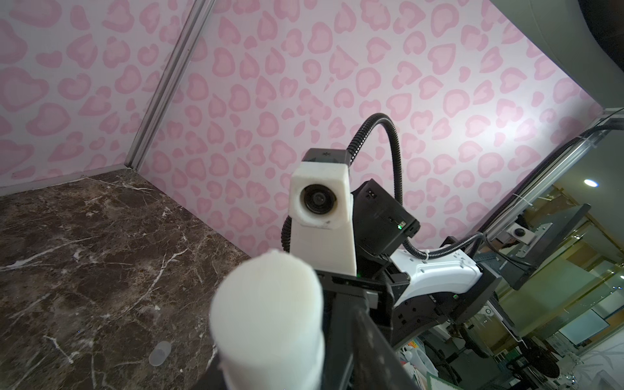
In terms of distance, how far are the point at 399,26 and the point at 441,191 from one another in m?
0.461

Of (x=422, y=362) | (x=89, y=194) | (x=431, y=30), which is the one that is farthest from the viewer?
(x=422, y=362)

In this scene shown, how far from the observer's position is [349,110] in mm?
647

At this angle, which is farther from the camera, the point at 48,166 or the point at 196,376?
the point at 48,166

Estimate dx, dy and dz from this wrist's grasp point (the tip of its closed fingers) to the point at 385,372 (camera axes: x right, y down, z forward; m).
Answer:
(0.024, -0.005, -0.033)

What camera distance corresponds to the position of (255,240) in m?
0.781

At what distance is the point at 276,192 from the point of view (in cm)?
73.0

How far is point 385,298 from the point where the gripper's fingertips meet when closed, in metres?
0.088

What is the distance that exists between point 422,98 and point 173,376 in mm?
824

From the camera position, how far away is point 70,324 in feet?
1.102

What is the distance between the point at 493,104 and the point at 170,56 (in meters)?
0.910

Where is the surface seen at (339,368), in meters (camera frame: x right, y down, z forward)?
(0.017, 0.076, 0.101)

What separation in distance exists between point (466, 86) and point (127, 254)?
93.5cm

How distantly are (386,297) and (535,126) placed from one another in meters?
0.784

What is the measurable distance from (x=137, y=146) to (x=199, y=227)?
1.015 ft

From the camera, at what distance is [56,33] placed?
36.9 cm

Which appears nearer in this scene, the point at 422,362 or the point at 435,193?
the point at 435,193

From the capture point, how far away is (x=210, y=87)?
651 mm

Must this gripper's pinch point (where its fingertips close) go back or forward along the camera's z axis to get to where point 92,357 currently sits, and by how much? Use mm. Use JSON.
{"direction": "forward", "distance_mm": 231}

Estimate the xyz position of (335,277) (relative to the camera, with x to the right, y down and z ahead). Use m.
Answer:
(0.022, 0.053, 0.149)

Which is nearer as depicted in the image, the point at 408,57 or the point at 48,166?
the point at 48,166

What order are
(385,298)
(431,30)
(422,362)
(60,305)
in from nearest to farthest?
(385,298) < (60,305) < (431,30) < (422,362)

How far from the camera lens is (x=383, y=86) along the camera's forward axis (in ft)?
2.049

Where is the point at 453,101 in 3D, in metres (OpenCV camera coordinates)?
(0.428, -0.248, 0.620)

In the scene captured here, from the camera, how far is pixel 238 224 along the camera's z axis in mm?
768

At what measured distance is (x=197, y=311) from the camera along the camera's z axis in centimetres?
47.7

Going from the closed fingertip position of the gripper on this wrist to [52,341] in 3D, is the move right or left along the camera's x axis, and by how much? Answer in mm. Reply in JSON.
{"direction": "left", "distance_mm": 359}
